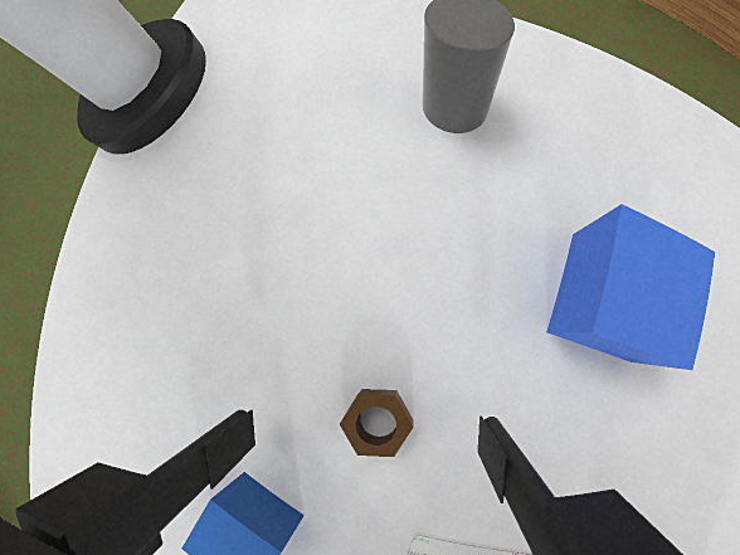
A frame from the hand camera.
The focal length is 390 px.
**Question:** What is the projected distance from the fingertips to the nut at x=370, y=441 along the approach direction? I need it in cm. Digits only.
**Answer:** 1.3

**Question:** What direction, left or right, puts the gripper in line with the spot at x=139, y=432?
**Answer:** left

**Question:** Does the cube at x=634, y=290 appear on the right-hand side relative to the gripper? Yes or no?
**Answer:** yes

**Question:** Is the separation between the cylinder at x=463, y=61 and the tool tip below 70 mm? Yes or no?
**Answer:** no

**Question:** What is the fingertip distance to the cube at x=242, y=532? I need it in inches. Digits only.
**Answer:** 2.6

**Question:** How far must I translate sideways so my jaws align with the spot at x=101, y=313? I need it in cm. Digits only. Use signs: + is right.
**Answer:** -15.1

